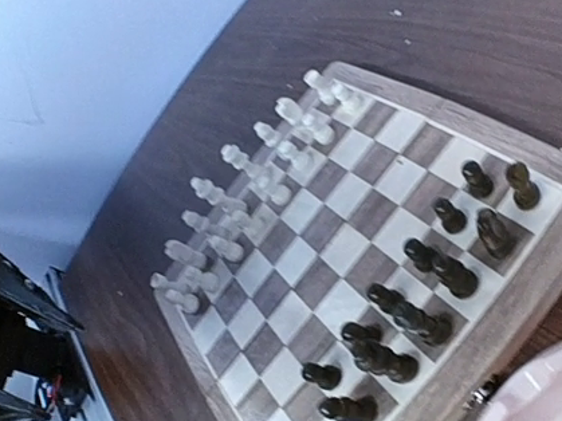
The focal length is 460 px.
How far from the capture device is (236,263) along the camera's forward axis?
374 millimetres

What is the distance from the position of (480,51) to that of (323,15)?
24.4cm

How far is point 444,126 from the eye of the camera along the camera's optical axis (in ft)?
0.977

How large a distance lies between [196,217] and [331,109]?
0.486 ft

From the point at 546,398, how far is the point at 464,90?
0.245 m

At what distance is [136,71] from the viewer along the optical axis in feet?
2.327

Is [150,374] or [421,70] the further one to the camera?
[150,374]

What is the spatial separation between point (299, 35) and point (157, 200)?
0.892 ft

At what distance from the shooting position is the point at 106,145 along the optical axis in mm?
719

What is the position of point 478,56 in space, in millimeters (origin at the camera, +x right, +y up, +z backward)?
(161, 129, -338)

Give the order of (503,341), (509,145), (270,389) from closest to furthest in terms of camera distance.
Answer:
(503,341)
(509,145)
(270,389)

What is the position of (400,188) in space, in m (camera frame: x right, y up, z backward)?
(0.080, 0.015, -0.300)

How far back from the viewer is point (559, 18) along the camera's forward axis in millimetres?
299

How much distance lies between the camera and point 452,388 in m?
0.218

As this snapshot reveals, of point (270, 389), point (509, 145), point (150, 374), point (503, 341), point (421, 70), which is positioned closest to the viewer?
point (503, 341)

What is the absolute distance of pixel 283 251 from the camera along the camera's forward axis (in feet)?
1.128

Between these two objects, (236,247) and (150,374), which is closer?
(236,247)

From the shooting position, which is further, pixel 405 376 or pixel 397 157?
pixel 397 157

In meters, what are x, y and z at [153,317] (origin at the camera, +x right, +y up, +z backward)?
(-0.137, -0.112, -0.465)

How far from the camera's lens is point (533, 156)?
0.243 meters

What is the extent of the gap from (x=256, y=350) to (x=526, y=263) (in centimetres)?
19.3

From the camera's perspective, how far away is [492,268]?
232 millimetres

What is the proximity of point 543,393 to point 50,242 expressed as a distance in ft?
2.434
